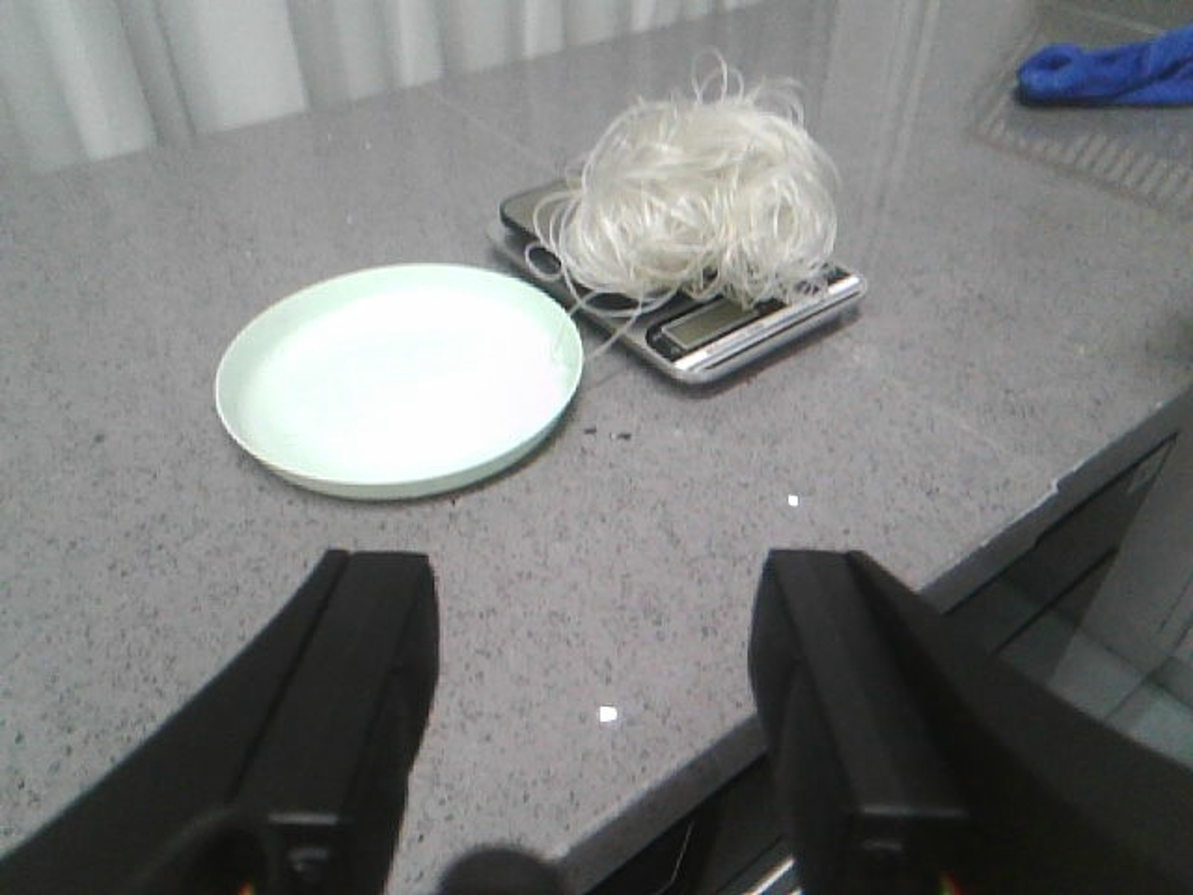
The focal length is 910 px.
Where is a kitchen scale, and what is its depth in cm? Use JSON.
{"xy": [698, 344], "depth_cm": 47.7}
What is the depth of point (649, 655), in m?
0.353
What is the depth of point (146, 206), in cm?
64.5
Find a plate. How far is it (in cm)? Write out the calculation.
Pixel: (407, 381)
Opposite edges: (217, 402), (582, 361)
Size in the image = √((582 − 217)² + (402 − 361)²) = 367 px
Real size ≈ 17.8 cm
Depth = focal length × real size ÷ size in the image = 910 × 17.8 ÷ 367 = 44.1 cm
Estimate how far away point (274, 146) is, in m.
0.726
